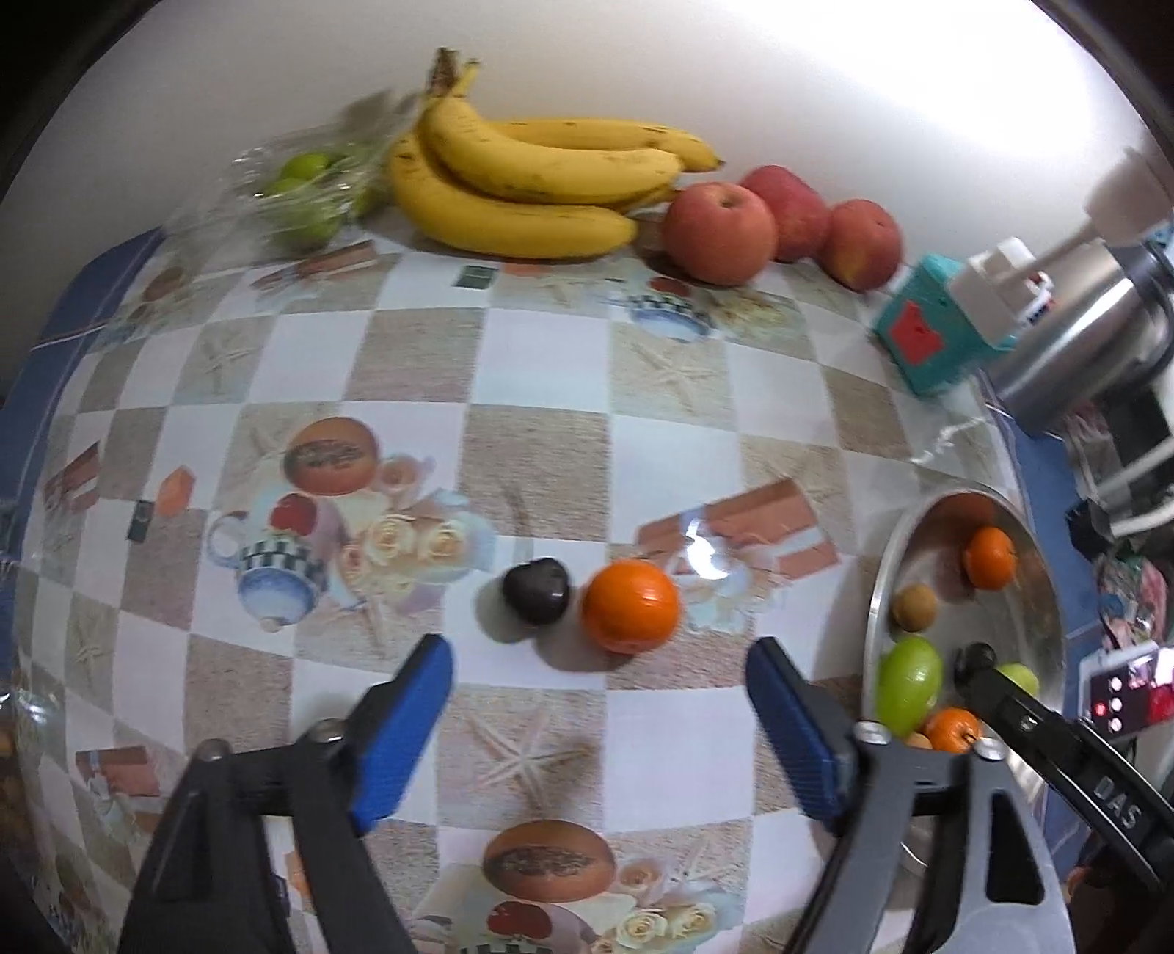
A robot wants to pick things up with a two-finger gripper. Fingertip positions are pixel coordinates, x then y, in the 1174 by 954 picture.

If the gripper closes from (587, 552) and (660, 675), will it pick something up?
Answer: Yes

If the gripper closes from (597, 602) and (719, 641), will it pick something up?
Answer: No

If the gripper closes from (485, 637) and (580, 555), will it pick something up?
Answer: No

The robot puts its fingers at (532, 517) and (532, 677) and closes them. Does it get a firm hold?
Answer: Yes

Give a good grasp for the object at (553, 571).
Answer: [[527, 540], [544, 653]]

